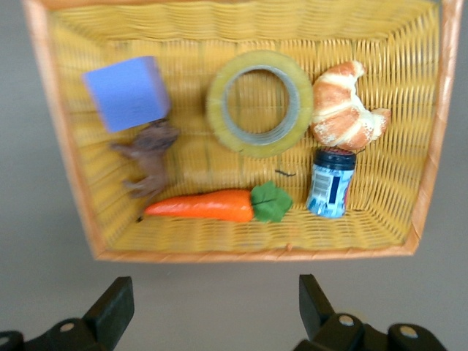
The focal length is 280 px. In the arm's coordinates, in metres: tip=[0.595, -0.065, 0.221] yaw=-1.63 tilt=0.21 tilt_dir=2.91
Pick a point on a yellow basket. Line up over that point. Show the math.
Yellow basket: at (80, 36)
Going straight down, the gripper lands at: (231, 169)
Offset right in the picture ≈ -0.150 m
Offset up in the picture ≈ 0.156 m
Picture right, in the arm's axes = (cos(yaw), sin(yaw)) = (cos(-1.63), sin(-1.63)) = (-0.059, -0.998)
Picture up, in the arm's axes = (-sin(yaw), cos(yaw)) = (0.998, -0.059)
Move = offset right × picture right + offset up × picture up = -0.150 × (-0.059, -0.998) + 0.156 × (0.998, -0.059) = (0.165, 0.140) m
Target = tip + move = (0.595, -0.065) + (0.165, 0.140) = (0.760, 0.075) m
Length of the move = √(0.165² + 0.140²) = 0.216 m
Lined up before moving (within 0.02 m)? 0.216 ≥ 0.02, so no
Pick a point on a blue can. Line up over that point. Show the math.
Blue can: at (333, 166)
Going straight down, the gripper lands at: (231, 169)
Offset right in the picture ≈ 0.119 m
Offset up in the picture ≈ 0.017 m
Picture right, in the arm's axes = (cos(yaw), sin(yaw)) = (cos(-1.63), sin(-1.63)) = (-0.059, -0.998)
Picture up, in the arm's axes = (-sin(yaw), cos(yaw)) = (0.998, -0.059)
Move = offset right × picture right + offset up × picture up = 0.119 × (-0.059, -0.998) + 0.017 × (0.998, -0.059) = (0.010, -0.120) m
Target = tip + move = (0.595, -0.065) + (0.010, -0.120) = (0.605, -0.185) m
Length of the move = √(0.010² + (-0.120)²) = 0.120 m
Lined up before moving (within 0.02 m)? 0.120 ≥ 0.02, so no
